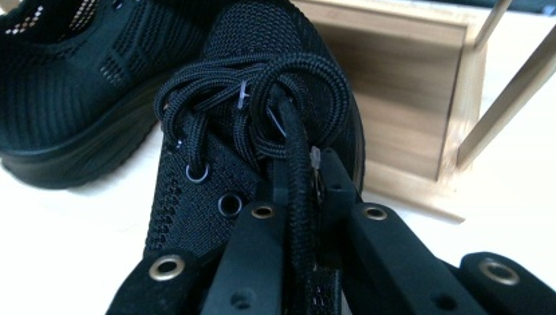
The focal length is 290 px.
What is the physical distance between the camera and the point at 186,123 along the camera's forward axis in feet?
0.378

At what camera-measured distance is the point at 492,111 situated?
0.542 feet

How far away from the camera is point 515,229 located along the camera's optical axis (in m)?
0.186

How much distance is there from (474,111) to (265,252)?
0.764ft

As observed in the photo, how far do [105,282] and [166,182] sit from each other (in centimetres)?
11.4

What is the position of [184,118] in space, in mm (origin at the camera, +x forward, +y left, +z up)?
(117, 38, 16)

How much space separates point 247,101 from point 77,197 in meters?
0.190

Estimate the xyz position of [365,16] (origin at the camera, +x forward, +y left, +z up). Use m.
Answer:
(0.308, -0.093, 0.150)

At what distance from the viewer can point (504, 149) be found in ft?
0.706

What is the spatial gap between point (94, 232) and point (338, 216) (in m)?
0.197

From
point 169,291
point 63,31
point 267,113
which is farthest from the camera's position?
point 63,31

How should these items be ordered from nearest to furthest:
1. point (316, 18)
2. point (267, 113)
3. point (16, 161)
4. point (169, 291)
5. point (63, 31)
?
point (169, 291), point (267, 113), point (16, 161), point (63, 31), point (316, 18)

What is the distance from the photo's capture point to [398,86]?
0.820ft

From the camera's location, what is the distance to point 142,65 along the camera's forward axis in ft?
0.690

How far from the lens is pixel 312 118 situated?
11.0cm

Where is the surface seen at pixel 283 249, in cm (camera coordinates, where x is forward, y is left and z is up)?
(6.2, -0.1, -2.0)

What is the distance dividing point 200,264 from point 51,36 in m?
0.227

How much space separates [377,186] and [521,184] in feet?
0.334

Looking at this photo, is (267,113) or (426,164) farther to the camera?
(426,164)

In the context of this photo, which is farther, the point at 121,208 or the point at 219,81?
the point at 121,208

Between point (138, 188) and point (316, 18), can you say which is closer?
point (138, 188)

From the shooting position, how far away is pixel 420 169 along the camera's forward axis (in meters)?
0.205

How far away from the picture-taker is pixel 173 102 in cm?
11.4
